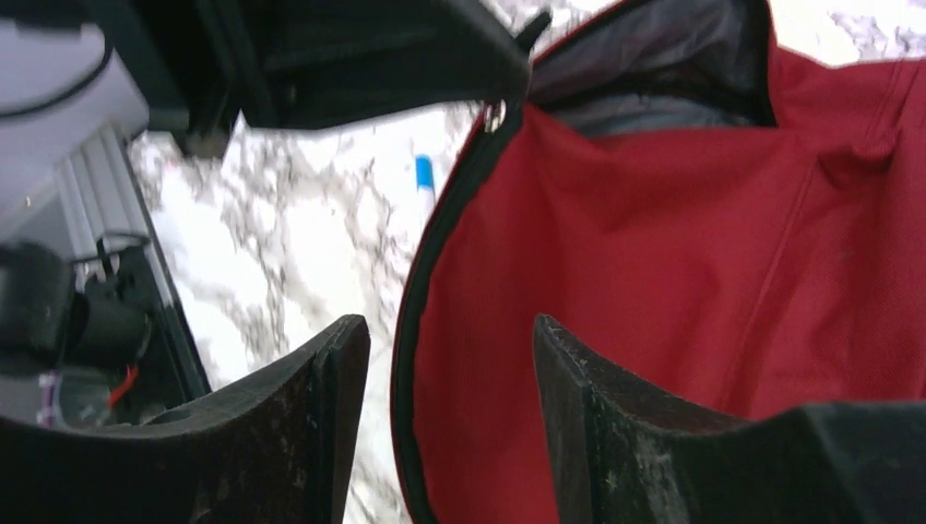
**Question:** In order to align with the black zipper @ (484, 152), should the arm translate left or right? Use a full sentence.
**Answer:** To center on the black zipper @ (484, 152), the arm must translate right.

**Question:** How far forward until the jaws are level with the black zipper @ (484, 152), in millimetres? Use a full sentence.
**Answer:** In the pointing direction, the distance still to close between the jaws and the black zipper @ (484, 152) is 58 millimetres.

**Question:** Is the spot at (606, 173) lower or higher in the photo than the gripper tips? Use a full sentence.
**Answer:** In the photo, the spot at (606, 173) appears higher than the gripper tips.

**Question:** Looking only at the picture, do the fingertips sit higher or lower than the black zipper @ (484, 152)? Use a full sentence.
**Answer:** The fingertips are lower in the picture.

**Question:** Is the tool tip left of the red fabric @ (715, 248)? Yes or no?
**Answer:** yes

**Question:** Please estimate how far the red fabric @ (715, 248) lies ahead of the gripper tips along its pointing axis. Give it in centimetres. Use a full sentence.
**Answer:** Projected onto the approach axis, the distance from the fingertips to the red fabric @ (715, 248) comes to 8.6 centimetres.

